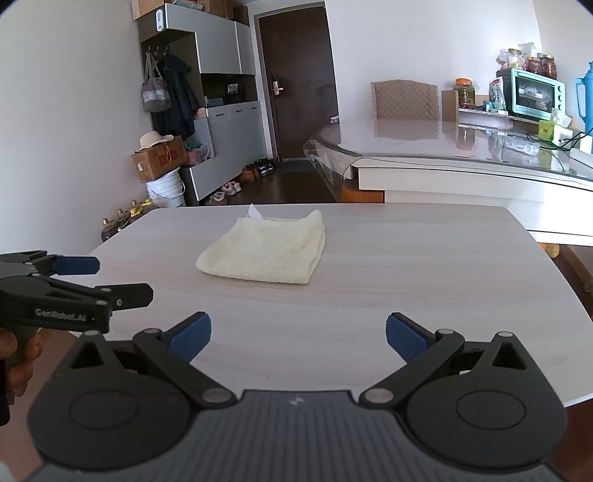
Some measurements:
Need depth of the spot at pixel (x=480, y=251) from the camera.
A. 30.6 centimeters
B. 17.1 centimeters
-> A
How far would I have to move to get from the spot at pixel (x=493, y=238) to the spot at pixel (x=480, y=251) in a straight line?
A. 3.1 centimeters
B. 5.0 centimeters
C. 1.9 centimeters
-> B
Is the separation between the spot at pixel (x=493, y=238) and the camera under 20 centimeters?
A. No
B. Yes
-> A
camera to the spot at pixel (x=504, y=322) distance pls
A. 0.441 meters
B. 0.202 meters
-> B
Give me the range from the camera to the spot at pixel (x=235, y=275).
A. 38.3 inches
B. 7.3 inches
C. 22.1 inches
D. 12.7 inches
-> D
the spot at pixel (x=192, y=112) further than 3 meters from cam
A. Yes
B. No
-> B
